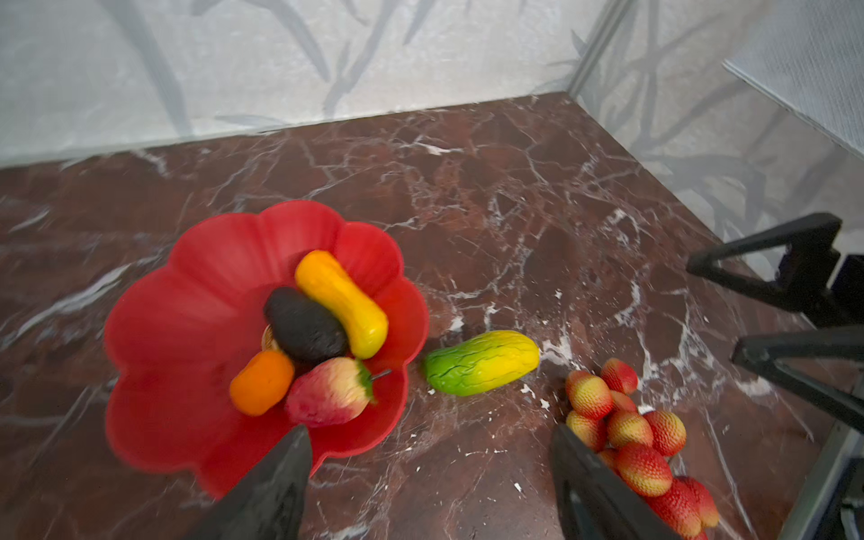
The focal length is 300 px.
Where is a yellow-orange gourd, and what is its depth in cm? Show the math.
Pixel: (322, 278)
Endpoints: (306, 256), (380, 348)
Span in the image = sqrt((380 - 306)^2 + (348 - 256)^2) = 118 px
Actual span: about 11.5 cm
Distance = focal length * actual span / span in the image = 300 * 11.5 / 118 = 29.2 cm
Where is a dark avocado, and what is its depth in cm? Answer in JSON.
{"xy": [310, 336], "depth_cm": 26.7}
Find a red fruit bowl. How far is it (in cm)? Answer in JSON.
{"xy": [184, 327], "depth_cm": 27.4}
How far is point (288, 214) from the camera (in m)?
0.329
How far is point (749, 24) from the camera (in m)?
0.501
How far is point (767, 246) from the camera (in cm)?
21.2
